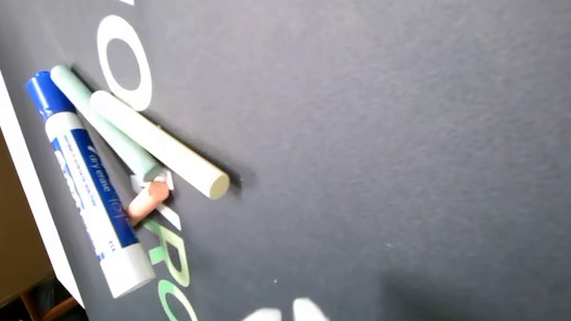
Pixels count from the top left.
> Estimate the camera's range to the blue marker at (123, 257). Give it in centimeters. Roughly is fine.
16 cm
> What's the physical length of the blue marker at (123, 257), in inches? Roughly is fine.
5 in
